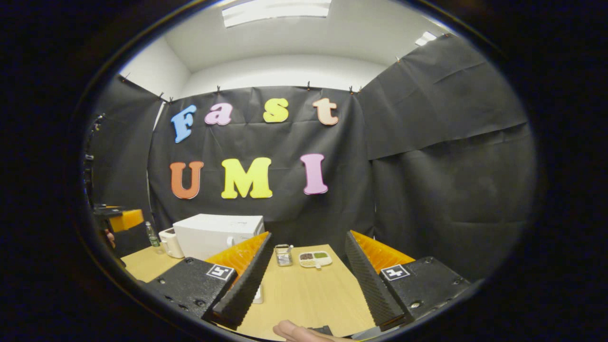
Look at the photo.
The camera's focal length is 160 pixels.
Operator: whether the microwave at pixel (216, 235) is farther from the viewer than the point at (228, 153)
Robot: no
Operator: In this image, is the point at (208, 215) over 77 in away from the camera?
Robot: no
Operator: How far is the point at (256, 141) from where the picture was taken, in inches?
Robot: 41.9 in
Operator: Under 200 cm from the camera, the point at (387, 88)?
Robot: yes
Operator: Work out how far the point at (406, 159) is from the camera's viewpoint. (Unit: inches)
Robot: 28.2 in
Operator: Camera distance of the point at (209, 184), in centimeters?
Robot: 93.8 cm
